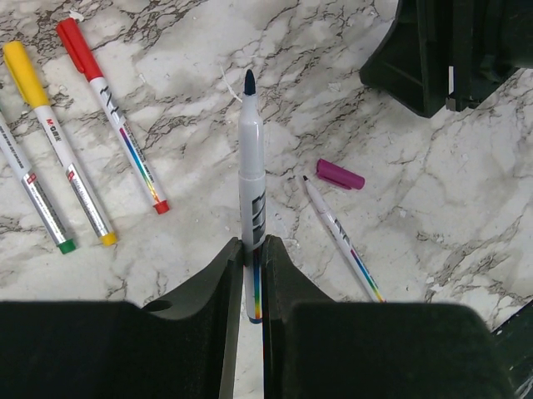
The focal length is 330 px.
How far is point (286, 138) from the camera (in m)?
0.256
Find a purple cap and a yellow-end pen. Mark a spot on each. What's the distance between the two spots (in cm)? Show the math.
Purple cap: pixel (328, 172), depth: about 25.6 cm
Yellow-end pen: pixel (15, 56), depth: about 20.3 cm
Difference across the image: about 21.6 cm
Depth difference = 25.6 - 20.3 = 5.3 cm
Total distance = sqrt(difference across the image^2 + depth difference^2) = sqrt(21.6^2 + 5.3^2) = 22.2 cm
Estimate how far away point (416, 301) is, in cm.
29.3
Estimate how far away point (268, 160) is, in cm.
25.3
